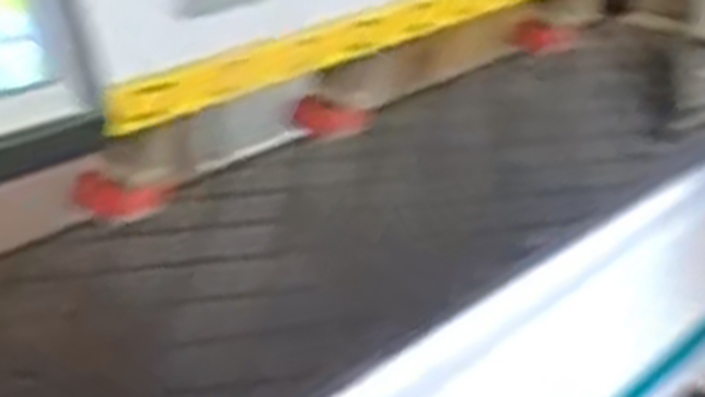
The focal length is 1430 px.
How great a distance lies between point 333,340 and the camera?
161.1 centimetres

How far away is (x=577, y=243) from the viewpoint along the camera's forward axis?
1.892 m

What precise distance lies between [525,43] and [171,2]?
1099 millimetres

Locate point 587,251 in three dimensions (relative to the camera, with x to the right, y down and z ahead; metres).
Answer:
(0.306, 0.069, 1.916)

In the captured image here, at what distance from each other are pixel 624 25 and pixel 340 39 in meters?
1.437

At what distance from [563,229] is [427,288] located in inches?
10.70

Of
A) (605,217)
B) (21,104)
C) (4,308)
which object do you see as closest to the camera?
(21,104)

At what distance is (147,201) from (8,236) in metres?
0.169

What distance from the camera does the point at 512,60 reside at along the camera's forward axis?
2.326 m

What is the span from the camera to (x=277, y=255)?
63.37 inches

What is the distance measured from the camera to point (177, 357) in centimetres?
146.7

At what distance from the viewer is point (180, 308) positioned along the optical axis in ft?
5.040

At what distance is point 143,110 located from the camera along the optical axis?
1.323 metres

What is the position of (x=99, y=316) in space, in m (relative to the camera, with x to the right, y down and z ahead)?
(-0.265, 0.124, 1.482)

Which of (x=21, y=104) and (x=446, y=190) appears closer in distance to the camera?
(x=21, y=104)

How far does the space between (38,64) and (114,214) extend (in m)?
0.569

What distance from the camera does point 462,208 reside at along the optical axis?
180.0cm

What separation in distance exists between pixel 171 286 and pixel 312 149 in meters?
0.421

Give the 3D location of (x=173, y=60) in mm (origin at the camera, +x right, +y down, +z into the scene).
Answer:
(-172, -133, 1367)

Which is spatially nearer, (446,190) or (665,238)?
(446,190)

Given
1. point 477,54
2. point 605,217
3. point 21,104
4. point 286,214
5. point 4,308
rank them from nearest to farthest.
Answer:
point 21,104 → point 4,308 → point 286,214 → point 605,217 → point 477,54

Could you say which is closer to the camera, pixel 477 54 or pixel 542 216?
pixel 542 216

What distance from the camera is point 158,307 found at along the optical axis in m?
1.530
